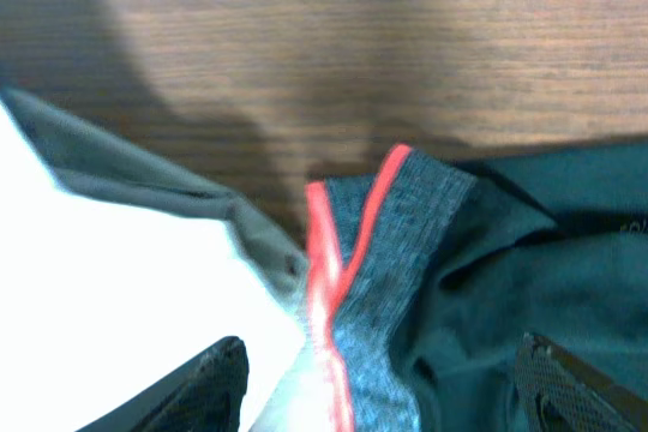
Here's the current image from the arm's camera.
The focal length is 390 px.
Input: to point at the white garment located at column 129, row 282 how must the gripper move in left right and up down
Output: Left: 0.078 meters and up: 0.001 meters
Input: Relative to the gripper, is the small white logo on the left? (Y/N)
Output: N
Input: Relative to my gripper, is the cloth located at column 589, row 246 on the left or the right?
Output: Right
Input: how far is the small white logo in front of gripper along the direction its pointing
Output: 0.119 meters
Input: Determine the axial distance between the fingertips and the cloth located at column 589, row 246.
Output: 0.096 meters
Input: What advance is still needed to bring the fingertips level with the white garment?
Output: 0.027 meters
